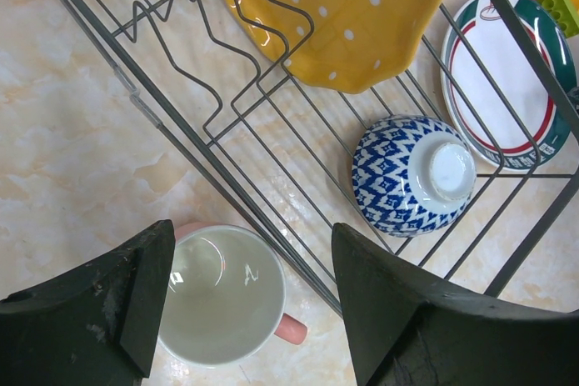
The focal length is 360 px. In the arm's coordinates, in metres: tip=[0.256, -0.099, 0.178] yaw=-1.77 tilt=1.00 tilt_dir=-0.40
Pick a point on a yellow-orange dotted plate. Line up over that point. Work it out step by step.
Yellow-orange dotted plate: pixel (370, 18)
Spot straight below the gripper: (218, 229)
Error right in the picture ≈ 0.094 m
Error up in the picture ≈ 0.135 m
Picture right, in the arm's axes = (cos(yaw), sin(yaw)) = (cos(-1.77), sin(-1.77)) = (-0.198, -0.980)
Picture up, in the arm's axes = (-sin(yaw), cos(yaw)) = (0.980, -0.198)
Move = error right * picture right + error up * picture up = 0.094 * (-0.198, -0.980) + 0.135 * (0.980, -0.198) = (0.114, -0.119) m
New position = tip + move = (0.256, -0.099) + (0.114, -0.119) = (0.370, -0.218) m
Length of the move = sqrt(0.114^2 + (-0.119)^2) = 0.165 m
Already lined up (within 0.02 m)? 0.165 >= 0.02, so no
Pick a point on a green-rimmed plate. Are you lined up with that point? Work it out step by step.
Green-rimmed plate: pixel (478, 19)
Spot straight below the gripper: (218, 229)
Error right in the picture ≈ 0.309 m
Error up in the picture ≈ 0.229 m
Picture right, in the arm's axes = (cos(yaw), sin(yaw)) = (cos(-1.77), sin(-1.77)) = (-0.198, -0.980)
Picture up, in the arm's axes = (-sin(yaw), cos(yaw)) = (0.980, -0.198)
Move = error right * picture right + error up * picture up = 0.309 * (-0.198, -0.980) + 0.229 * (0.980, -0.198) = (0.163, -0.348) m
New position = tip + move = (0.256, -0.099) + (0.163, -0.348) = (0.419, -0.447) m
Length of the move = sqrt(0.163^2 + (-0.348)^2) = 0.384 m
Lined up (within 0.02 m)? 0.384 >= 0.02, so no
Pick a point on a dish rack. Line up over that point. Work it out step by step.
Dish rack: pixel (164, 33)
Spot straight below the gripper: (218, 229)
Error right in the picture ≈ -0.029 m
Error up in the picture ≈ 0.163 m
Picture right, in the arm's axes = (cos(yaw), sin(yaw)) = (cos(-1.77), sin(-1.77)) = (-0.198, -0.980)
Picture up, in the arm's axes = (-sin(yaw), cos(yaw)) = (0.980, -0.198)
Move = error right * picture right + error up * picture up = -0.029 * (-0.198, -0.980) + 0.163 * (0.980, -0.198) = (0.165, -0.004) m
New position = tip + move = (0.256, -0.099) + (0.165, -0.004) = (0.421, -0.103) m
Length of the move = sqrt(0.165^2 + (-0.004)^2) = 0.165 m
Already lined up (within 0.02 m)? 0.165 >= 0.02, so no
